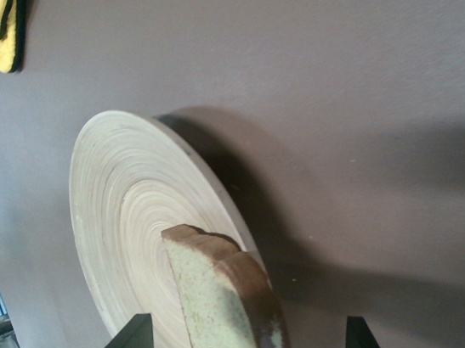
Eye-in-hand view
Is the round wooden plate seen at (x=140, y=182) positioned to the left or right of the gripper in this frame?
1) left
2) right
1)
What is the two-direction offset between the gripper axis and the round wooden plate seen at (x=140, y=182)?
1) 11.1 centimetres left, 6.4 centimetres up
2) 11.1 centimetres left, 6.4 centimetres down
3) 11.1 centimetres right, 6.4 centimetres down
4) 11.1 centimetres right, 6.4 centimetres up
1)
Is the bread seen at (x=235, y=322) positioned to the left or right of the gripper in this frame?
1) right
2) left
2)
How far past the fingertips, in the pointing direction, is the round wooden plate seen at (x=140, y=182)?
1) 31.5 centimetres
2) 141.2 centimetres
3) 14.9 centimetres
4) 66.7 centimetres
3)
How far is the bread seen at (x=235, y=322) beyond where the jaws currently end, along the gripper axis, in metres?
0.013 metres.
